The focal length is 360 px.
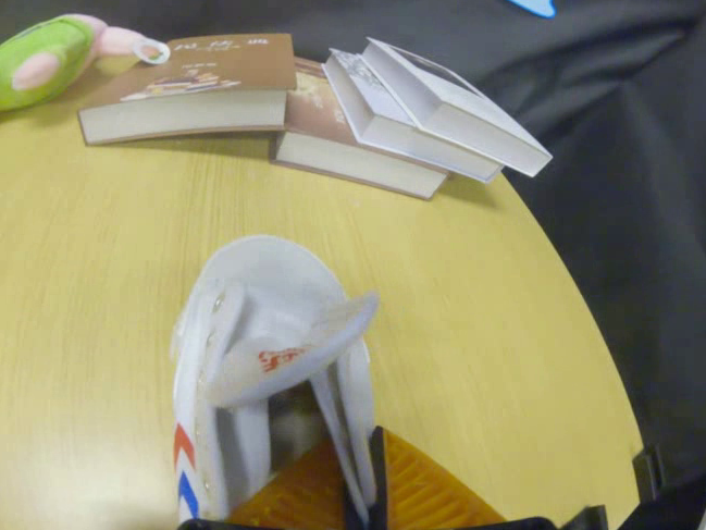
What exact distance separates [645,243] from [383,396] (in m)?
0.785

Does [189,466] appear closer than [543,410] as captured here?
Yes

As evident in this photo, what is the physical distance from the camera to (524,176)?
2.923 ft

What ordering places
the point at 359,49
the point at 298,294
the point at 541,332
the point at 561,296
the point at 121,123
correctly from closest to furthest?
1. the point at 298,294
2. the point at 121,123
3. the point at 541,332
4. the point at 561,296
5. the point at 359,49

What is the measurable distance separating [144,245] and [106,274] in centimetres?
3.2

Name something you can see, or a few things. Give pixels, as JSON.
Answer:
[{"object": "pale wood-grain counter", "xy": [47, 307]}, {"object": "green plush toy", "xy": [33, 64]}]

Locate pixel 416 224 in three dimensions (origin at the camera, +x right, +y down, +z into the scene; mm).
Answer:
(55, -42, 312)

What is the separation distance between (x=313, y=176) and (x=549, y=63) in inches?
28.76

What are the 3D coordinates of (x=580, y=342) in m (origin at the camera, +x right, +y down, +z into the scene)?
(0.243, 0.089, 0.318)

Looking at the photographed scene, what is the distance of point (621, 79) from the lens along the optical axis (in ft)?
1.960

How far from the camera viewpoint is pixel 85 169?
19.9 cm

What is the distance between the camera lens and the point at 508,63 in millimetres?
611

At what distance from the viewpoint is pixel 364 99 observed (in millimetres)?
293

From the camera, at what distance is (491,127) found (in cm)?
29.9

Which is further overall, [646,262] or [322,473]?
[646,262]

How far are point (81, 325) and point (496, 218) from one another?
1.343ft

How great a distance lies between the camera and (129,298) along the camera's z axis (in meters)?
0.165

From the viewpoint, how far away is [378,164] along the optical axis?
1.026ft
